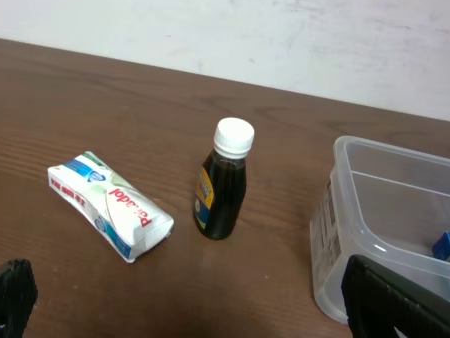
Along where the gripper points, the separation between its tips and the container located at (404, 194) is 0.18 m.
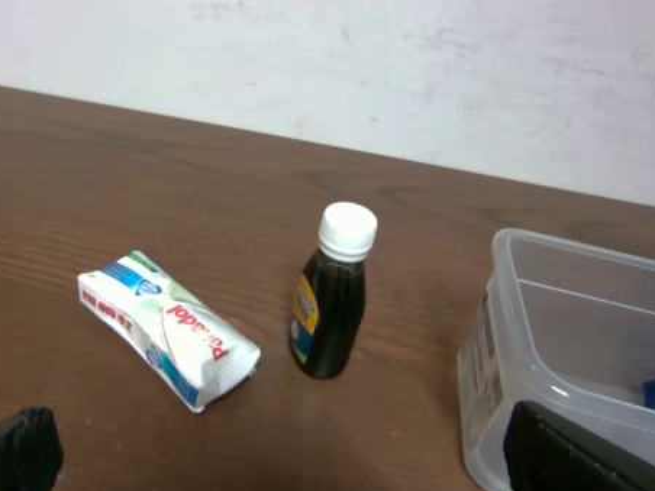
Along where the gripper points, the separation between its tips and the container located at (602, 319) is 0.18 m.
